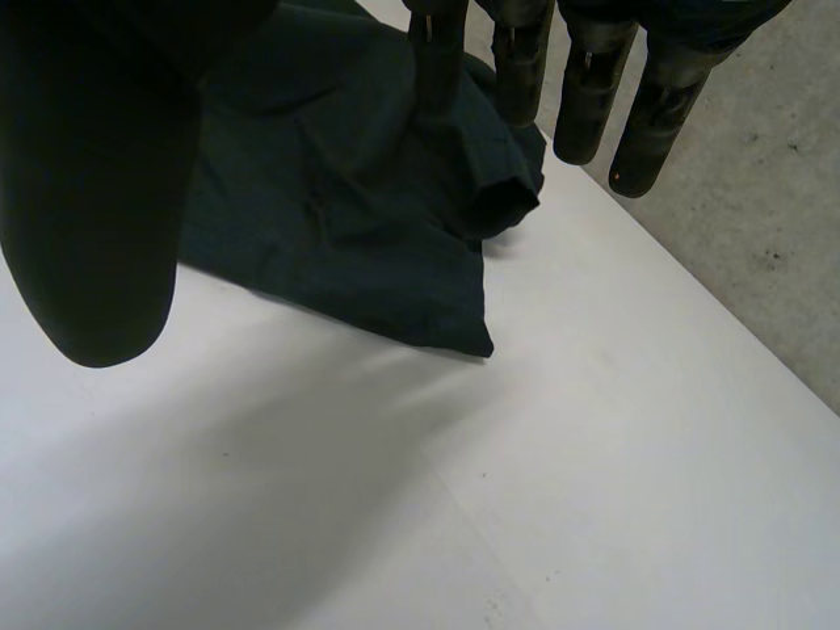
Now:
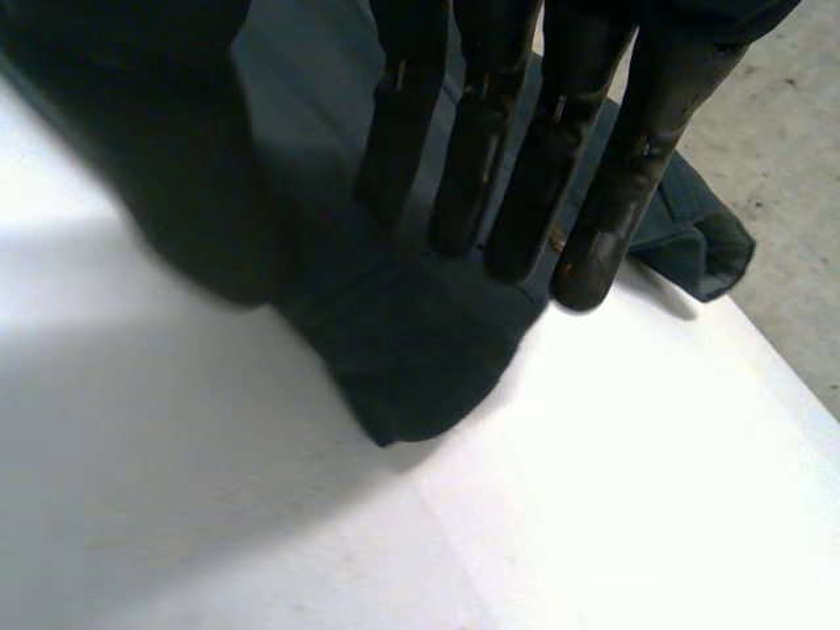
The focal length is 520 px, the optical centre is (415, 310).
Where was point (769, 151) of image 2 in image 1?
[781, 209]
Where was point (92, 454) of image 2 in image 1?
out of view
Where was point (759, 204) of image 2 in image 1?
[777, 255]
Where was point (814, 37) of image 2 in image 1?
[809, 108]
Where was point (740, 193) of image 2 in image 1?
[758, 246]
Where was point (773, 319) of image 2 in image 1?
[801, 358]
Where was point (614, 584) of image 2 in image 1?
out of view
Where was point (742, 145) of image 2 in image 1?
[755, 203]
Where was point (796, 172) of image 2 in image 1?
[807, 227]
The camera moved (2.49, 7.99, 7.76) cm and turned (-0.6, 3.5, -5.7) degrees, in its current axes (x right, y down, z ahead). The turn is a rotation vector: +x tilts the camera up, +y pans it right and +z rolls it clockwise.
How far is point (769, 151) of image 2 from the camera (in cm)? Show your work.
Match in image 1: (781, 209)
Lens distortion: small
Without the rotation = (781, 209) rotated by (0.6, -3.5, 5.7) degrees = (744, 241)
Shift in y = 241 - 151 = 90 px
Pixels from centre = 241 - 310 = -69 px
Depth = (focal length * move down - pixels from centre * move ahead) / shift = (520 * 7.99 - (-69) * 7.76) / 90 = (4154.8 - (-535.44)) / 90 = 4690.24 / 90 = 52.1 cm
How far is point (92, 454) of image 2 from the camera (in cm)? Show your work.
Match in image 1: out of view, so can't triangulate
Estimated depth ~ 8.6 cm
